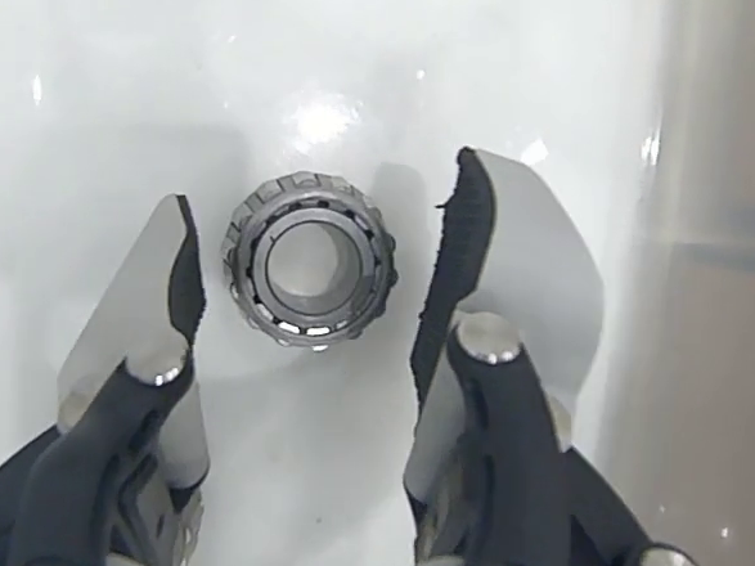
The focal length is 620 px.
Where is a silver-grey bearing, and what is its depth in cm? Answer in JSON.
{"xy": [305, 270], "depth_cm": 13.9}
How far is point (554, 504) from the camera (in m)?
0.067
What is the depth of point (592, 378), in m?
0.149
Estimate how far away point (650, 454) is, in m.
0.143
